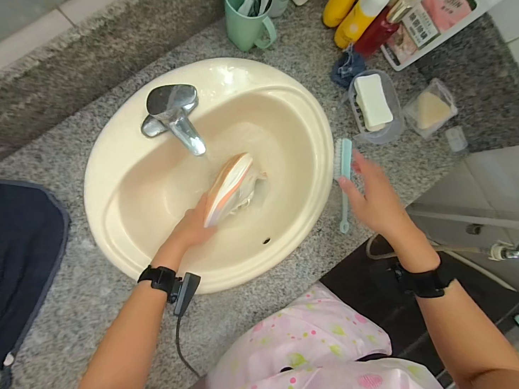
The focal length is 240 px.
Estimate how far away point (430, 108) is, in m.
0.551
